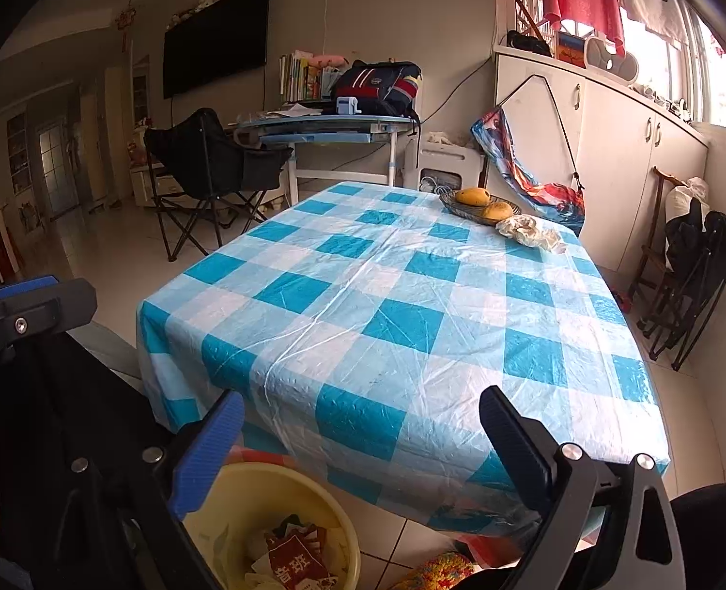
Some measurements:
Query: How far from the camera would you say point (222, 410) is?
[A] 5.6cm
[B] 15.2cm
[C] 9.2cm
[D] 25.0cm
Result: [C]
Query: What distance is point (371, 487) from the camera at?
[A] 22.3cm
[B] 32.5cm
Result: [A]
Query: Calculate the distance from point (197, 368) to point (310, 216).
[A] 127.8cm
[B] 60.7cm
[C] 28.9cm
[D] 13.7cm
Result: [C]
Query: hey which is further back, point (565, 196) or point (197, 368)
[A] point (565, 196)
[B] point (197, 368)
Result: [A]
Query: I want to know how far point (310, 216) is from the camera.
[A] 96.4cm
[B] 44.1cm
Result: [B]
Query: Give me the difference in range between point (444, 282) and point (479, 369), the first being farther.
[A] 5.0cm
[B] 10.2cm
Result: [B]
Query: what is distance between point (444, 282) and point (565, 196)
[A] 29.5cm
[B] 226.9cm
[C] 115.0cm
[D] 58.3cm
Result: [C]
